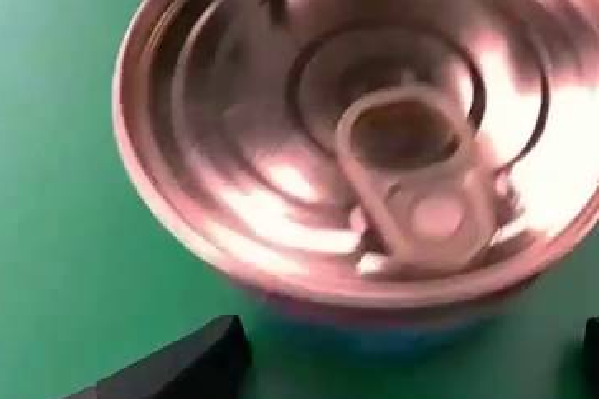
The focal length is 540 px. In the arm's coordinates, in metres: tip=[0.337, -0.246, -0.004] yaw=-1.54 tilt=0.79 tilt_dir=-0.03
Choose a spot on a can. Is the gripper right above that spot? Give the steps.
Can: pixel (378, 127)
Spot straight below the gripper: (415, 340)
Offset right in the image ≈ -0.009 m
Offset up in the image ≈ 0.025 m
Image right, in the arm's axes = (cos(yaw), sin(yaw)) = (cos(-1.54), sin(-1.54)) = (0.031, -1.000)
Image up, in the arm's axes = (-sin(yaw), cos(yaw)) = (1.000, 0.031)
Move = offset right × image right + offset up × image up = -0.009 × (0.031, -1.000) + 0.025 × (1.000, 0.031) = (0.025, 0.010) m
Goal = tip + move = (0.337, -0.246) + (0.025, 0.010) = (0.362, -0.236) m
Length of the move = √(0.025² + 0.010²) = 0.027 m
Lined up (within 0.02 m)? 0.027 ≥ 0.02, so no
